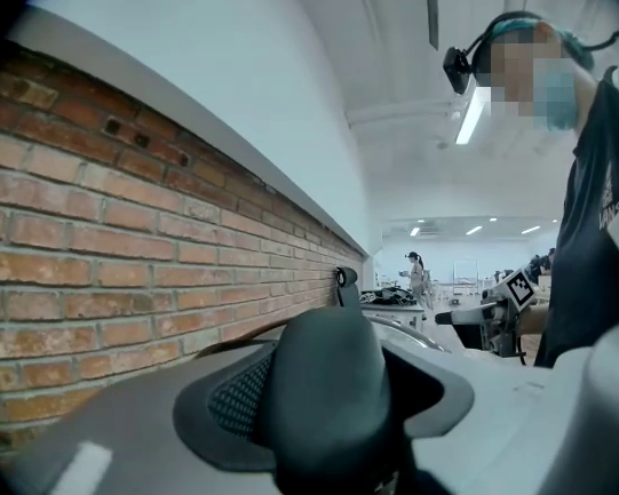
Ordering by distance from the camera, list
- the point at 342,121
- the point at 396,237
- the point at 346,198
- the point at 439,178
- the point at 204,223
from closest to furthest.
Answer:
the point at 204,223 → the point at 346,198 → the point at 342,121 → the point at 439,178 → the point at 396,237

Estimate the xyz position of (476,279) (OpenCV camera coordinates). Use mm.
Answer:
(4816, 862, 3656)

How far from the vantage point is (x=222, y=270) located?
0.485 m

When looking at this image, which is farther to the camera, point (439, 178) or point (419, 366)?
point (439, 178)

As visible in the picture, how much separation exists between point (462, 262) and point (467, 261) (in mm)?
146

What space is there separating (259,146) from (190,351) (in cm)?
57.2

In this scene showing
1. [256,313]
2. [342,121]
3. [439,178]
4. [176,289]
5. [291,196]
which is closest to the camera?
[176,289]

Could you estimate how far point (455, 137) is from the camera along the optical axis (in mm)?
1642

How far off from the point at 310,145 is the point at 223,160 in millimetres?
434

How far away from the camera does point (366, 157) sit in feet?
8.739

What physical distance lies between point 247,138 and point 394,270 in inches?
210.60

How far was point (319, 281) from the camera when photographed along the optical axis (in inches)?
45.23

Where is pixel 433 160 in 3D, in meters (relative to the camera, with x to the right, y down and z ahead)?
(2.092, -1.549, 2.405)

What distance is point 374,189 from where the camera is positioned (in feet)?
9.786

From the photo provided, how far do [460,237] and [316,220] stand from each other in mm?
5217

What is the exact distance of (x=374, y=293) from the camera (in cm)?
195.6

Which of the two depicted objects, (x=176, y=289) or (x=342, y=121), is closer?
(x=176, y=289)

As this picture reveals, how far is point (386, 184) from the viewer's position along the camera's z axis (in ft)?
9.477

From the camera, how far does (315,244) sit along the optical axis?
3.622ft

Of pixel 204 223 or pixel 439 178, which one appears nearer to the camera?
pixel 204 223

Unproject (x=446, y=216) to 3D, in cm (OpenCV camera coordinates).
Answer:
(233.1, -56.9, 243.2)

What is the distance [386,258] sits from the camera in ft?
16.502

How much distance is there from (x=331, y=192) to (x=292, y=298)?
0.652 metres
